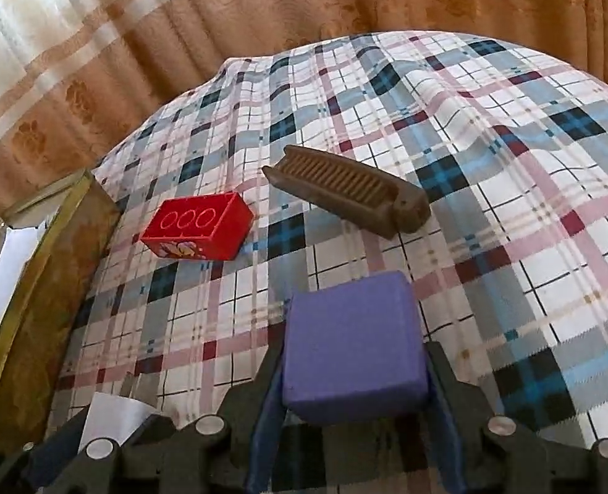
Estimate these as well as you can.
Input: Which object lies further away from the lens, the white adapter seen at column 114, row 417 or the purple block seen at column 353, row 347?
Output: The white adapter.
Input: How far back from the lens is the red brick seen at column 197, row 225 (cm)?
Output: 19.7 cm from the camera.
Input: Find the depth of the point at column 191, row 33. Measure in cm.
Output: Its depth is about 48.5 cm.
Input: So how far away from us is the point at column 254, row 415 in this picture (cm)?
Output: It's 8.3 cm away.
